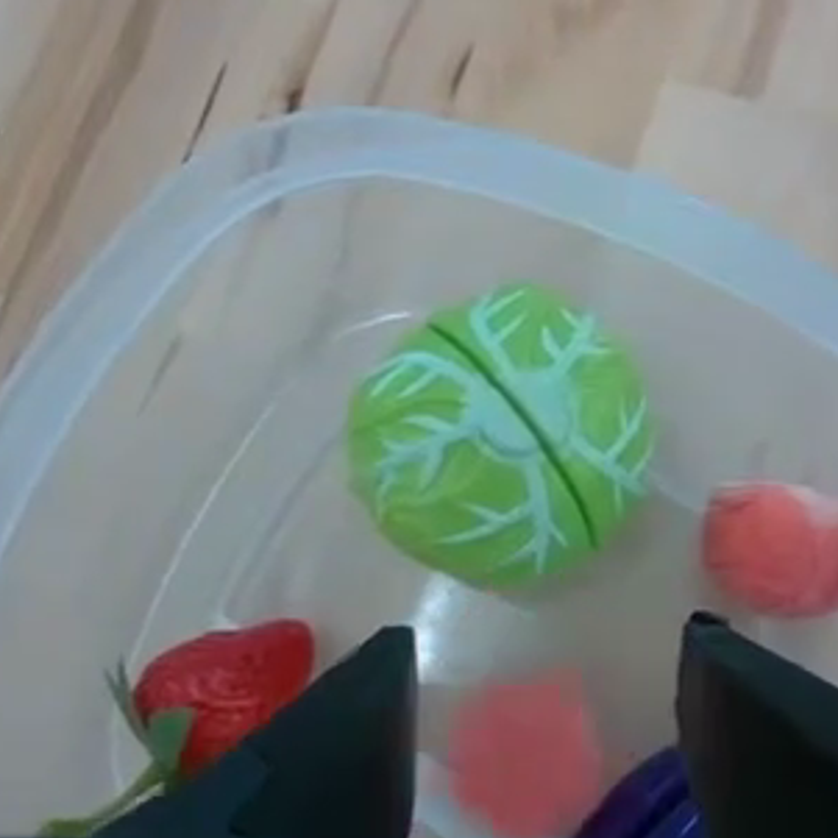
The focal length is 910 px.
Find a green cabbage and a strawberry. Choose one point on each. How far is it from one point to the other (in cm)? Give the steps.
Green cabbage: pixel (502, 444), depth ≈ 13.8 cm
Strawberry: pixel (221, 680), depth ≈ 15.6 cm
Gap in the image plane ≈ 6.2 cm
Depth gap = 15.6 − 13.8 = 1.8 cm
Total distance = √(gap in the image plane² + depth gap²) = √(6.2² + 1.8²) = 6.5 cm
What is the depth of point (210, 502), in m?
0.191
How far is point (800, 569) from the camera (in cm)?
14.9
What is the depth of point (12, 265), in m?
0.215
